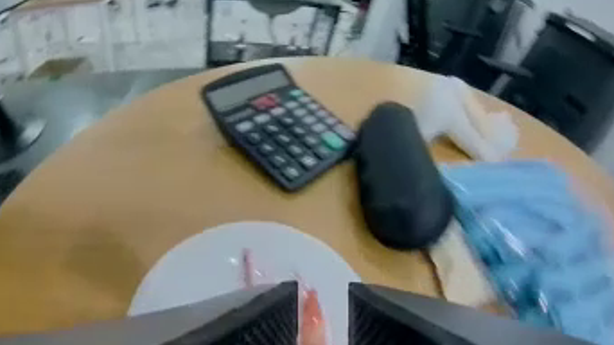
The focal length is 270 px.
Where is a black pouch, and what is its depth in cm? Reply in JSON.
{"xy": [406, 200], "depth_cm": 18.1}
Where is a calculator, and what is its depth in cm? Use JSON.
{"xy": [266, 117], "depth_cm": 26.8}
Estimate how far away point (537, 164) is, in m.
0.271
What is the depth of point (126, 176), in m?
0.207
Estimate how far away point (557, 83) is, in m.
1.012
